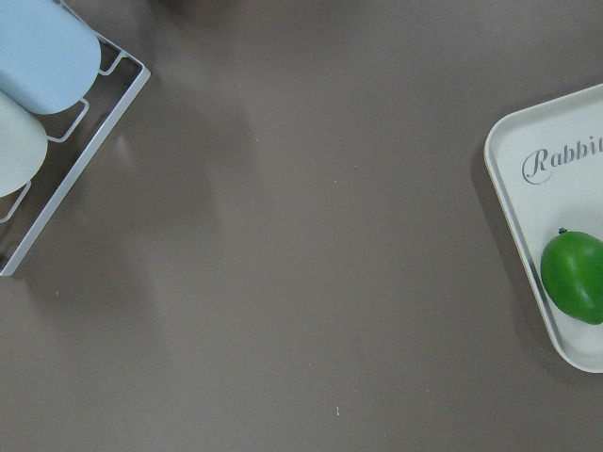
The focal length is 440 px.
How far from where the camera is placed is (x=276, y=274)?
0.380m

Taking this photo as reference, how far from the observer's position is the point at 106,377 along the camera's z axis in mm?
381

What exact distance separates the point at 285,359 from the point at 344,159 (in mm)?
180

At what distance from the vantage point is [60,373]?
0.384 meters

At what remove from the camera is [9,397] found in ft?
1.263

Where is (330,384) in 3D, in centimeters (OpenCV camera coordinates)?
(2.4, 13.2, 36.9)

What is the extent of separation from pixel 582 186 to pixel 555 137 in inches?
1.89

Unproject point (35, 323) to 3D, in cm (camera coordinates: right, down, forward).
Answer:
(-23.8, 8.5, 38.9)

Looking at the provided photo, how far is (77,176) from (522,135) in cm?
39.5

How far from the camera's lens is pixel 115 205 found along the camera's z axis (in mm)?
394

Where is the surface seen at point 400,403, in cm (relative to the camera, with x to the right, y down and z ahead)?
(8.3, 14.7, 36.4)

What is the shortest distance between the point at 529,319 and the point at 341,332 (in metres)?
0.156

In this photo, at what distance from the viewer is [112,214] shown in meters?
0.393

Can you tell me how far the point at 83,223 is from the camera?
394 millimetres

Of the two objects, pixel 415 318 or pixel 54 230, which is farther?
pixel 54 230

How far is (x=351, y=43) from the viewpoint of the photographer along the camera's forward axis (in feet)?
1.288

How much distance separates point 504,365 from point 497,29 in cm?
29.1

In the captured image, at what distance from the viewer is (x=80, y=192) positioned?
1.302ft

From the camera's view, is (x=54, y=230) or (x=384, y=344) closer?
(x=384, y=344)

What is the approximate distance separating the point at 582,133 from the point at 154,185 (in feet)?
1.228
